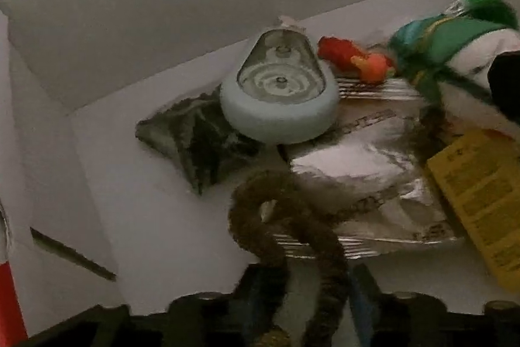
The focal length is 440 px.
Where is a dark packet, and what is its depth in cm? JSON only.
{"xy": [195, 138], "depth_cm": 17.3}
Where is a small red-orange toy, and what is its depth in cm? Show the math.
Position in the image: (353, 55)
Opposite edges: (318, 45), (389, 74)
Size in pixels = sqrt((389 - 318)^2 + (74 - 45)^2) = 77 px
Actual size ≈ 3.5 cm
Distance = focal length * actual size / size in pixels = 440 * 3.5 / 77 = 20.0 cm
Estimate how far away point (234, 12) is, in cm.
21.9
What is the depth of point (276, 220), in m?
0.161
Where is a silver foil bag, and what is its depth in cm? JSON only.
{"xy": [371, 190], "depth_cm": 16.7}
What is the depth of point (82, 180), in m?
0.186
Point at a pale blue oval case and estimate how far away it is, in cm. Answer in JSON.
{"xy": [280, 94], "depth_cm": 16.4}
